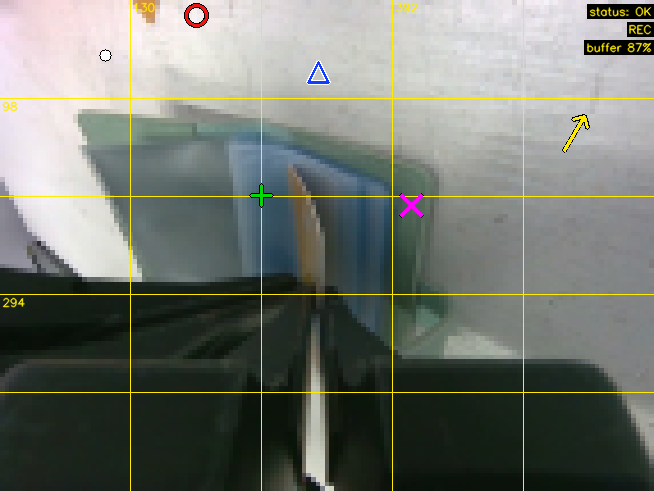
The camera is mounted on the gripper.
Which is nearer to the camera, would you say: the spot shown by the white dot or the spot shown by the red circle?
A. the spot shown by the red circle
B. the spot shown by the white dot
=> A. the spot shown by the red circle
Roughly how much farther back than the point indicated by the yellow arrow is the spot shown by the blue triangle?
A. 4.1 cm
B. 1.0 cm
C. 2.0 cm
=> A. 4.1 cm
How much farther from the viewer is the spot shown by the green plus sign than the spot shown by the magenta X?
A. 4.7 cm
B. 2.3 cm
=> A. 4.7 cm
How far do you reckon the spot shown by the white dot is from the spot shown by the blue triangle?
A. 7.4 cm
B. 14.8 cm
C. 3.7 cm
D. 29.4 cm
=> B. 14.8 cm
